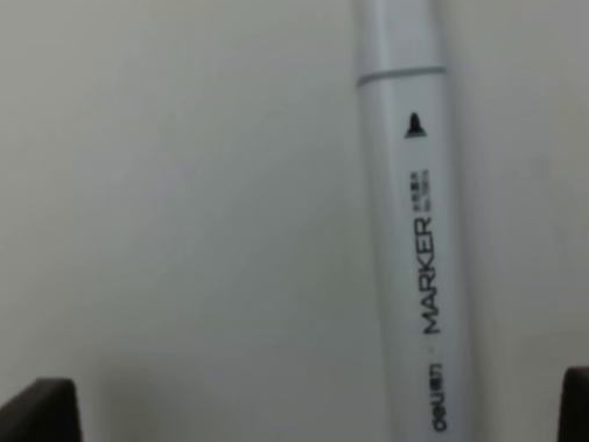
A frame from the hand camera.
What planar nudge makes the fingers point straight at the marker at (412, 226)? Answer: 1.9cm right and 2.3cm up
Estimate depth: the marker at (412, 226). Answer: roughly 13.2cm
